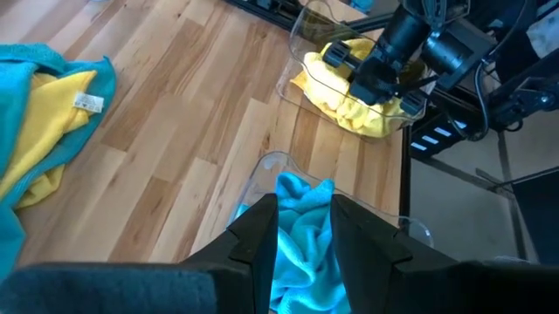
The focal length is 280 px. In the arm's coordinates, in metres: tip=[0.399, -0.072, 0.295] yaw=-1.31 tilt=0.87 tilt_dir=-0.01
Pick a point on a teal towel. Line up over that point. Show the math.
Teal towel: pixel (303, 221)
Spot straight below the gripper: (218, 276)
Offset right in the image ≈ 0.087 m
Offset up in the image ≈ 0.058 m
Image right, in the arm's axes = (cos(yaw), sin(yaw)) = (cos(-1.31), sin(-1.31)) = (0.258, -0.966)
Image up, in the arm's axes = (-sin(yaw), cos(yaw)) = (0.966, 0.258)
Move = offset right × image right + offset up × image up = 0.087 × (0.258, -0.966) + 0.058 × (0.966, 0.258) = (0.078, -0.069) m
Goal = tip + move = (0.399, -0.072) + (0.078, -0.069) = (0.477, -0.141) m
Distance to move = √(0.078² + (-0.069)²) = 0.104 m
Already lined up (within 0.02 m)? 0.104 ≥ 0.02, so no
